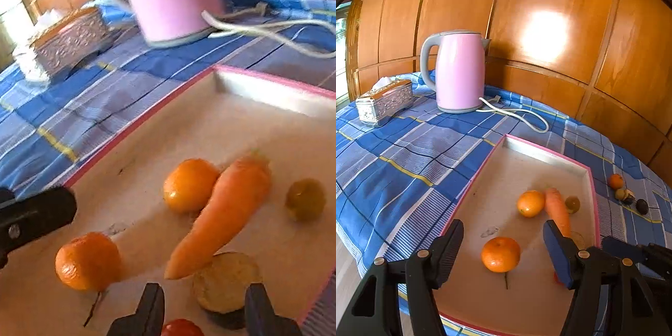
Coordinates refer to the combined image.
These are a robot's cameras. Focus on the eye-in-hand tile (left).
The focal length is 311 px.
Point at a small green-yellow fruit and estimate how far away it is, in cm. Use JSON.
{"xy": [305, 200], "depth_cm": 18.3}
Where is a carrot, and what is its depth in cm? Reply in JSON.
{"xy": [220, 214], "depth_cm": 16.5}
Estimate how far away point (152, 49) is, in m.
0.456
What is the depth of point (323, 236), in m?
0.184
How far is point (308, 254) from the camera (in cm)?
17.9
